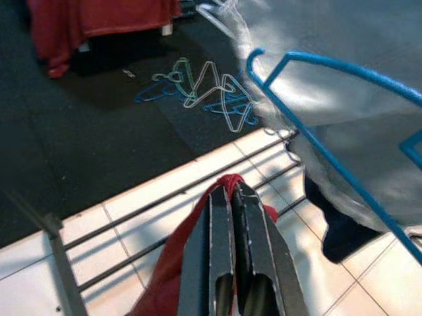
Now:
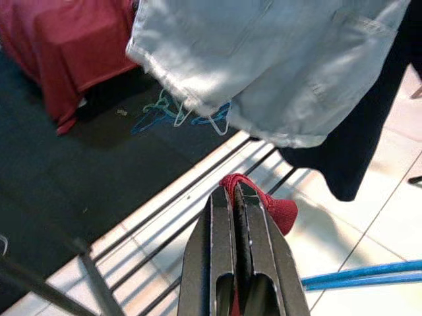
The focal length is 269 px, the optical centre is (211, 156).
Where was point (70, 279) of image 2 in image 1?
[29, 255]
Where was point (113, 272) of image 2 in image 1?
[83, 259]
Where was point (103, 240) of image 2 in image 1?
[78, 218]
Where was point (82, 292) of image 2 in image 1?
[39, 273]
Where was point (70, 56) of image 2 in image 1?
out of view
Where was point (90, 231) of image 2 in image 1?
[65, 204]
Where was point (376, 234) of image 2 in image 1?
[368, 285]
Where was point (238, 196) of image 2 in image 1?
on the gripper
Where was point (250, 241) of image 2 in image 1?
on the gripper
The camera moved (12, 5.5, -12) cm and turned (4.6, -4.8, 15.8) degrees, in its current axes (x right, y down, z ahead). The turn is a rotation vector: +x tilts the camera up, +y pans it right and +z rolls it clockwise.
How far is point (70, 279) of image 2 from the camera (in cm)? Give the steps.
In image 1: (29, 255)
Lens distortion: small
Corrected for the turn = (29, 255) rotated by (-4.6, 4.8, -15.8) degrees = (89, 318)
Shift in y = 318 - 279 = 39 px
Pixels from centre = 318 - 156 = 162 px
Depth = (focal length * move down - pixels from centre * move ahead) / shift = (269 * 5.5 - 162 * (-12)) / 39 = (1479.5 - (-1944)) / 39 = 3423.5 / 39 = 87.8 cm
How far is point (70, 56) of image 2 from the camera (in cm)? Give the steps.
In image 1: out of view, so can't triangulate
Estimated depth ~ 118.3 cm
